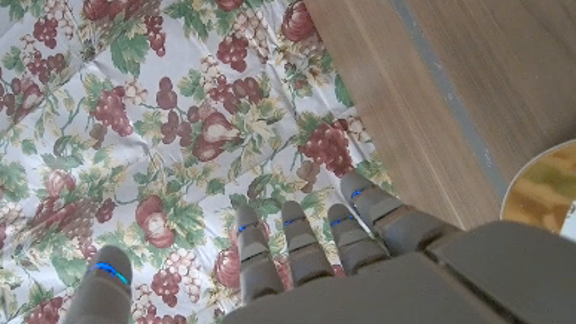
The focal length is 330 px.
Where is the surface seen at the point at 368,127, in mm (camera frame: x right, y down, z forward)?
(111, -44, 522)

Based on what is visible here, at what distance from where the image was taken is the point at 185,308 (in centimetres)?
52.4

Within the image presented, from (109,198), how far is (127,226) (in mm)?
75

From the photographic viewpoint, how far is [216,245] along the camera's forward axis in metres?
0.53

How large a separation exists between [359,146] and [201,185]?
0.838 ft

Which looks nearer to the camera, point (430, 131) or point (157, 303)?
point (430, 131)

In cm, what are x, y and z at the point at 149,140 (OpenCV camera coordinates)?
(-26.6, -3.9, 60.1)

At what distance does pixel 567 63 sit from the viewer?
0.584ft

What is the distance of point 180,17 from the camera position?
1.985ft

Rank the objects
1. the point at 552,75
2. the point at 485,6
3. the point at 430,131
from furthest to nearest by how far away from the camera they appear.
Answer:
the point at 430,131, the point at 485,6, the point at 552,75

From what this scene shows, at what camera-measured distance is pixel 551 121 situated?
19.8cm

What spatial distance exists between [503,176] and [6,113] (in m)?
0.83

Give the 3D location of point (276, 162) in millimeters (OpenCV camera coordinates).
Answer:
(-23, 3, 538)

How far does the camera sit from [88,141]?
595 mm

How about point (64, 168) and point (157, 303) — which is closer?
point (157, 303)

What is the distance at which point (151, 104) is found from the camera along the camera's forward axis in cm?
60.5

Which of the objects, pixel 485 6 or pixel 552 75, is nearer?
pixel 552 75

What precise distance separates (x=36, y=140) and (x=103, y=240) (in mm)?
250

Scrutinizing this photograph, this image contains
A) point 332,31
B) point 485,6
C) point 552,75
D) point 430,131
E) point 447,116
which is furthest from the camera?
point 332,31

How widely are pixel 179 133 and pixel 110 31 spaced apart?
0.23 m

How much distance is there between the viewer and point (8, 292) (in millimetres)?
545

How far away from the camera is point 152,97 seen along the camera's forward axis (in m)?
0.61

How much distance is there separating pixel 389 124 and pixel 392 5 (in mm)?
150
